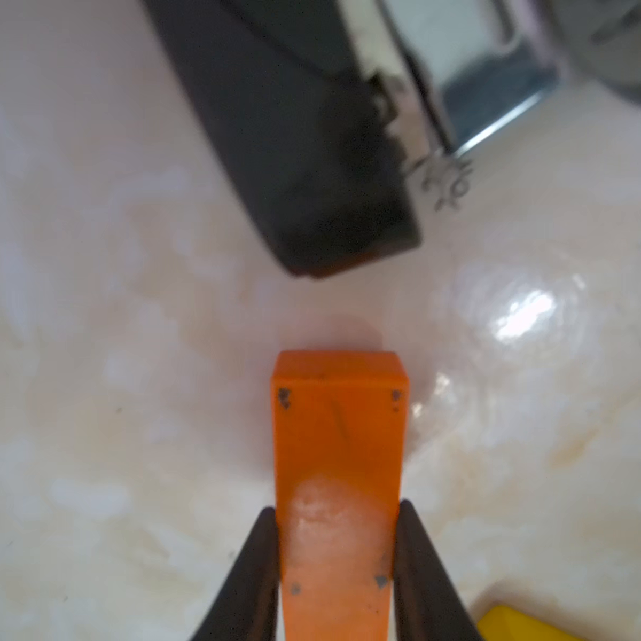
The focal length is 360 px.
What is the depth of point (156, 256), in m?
0.086
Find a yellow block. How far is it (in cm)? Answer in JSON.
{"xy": [510, 619], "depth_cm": 11.7}
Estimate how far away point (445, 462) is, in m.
0.101
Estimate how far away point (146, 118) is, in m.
0.076
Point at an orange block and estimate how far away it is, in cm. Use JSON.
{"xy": [339, 395], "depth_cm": 7.3}
